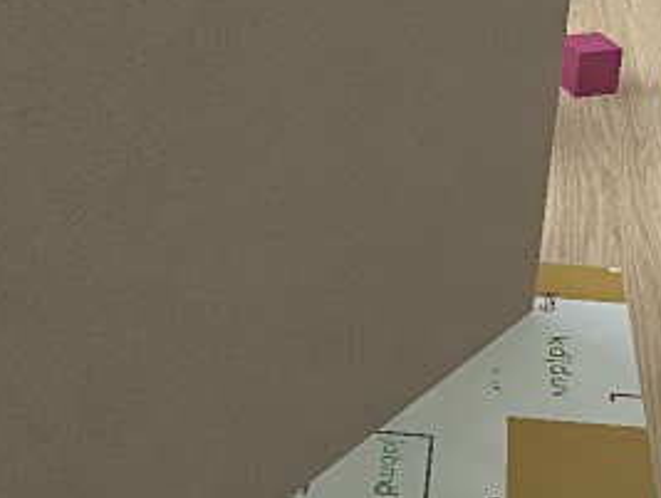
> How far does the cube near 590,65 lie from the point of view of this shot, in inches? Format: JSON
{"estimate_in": 26.3}
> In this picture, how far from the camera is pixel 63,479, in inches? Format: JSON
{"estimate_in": 11.3}
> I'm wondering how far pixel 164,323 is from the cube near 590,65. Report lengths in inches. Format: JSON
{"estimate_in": 18.2}
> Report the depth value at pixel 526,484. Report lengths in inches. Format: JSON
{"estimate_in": 14.8}
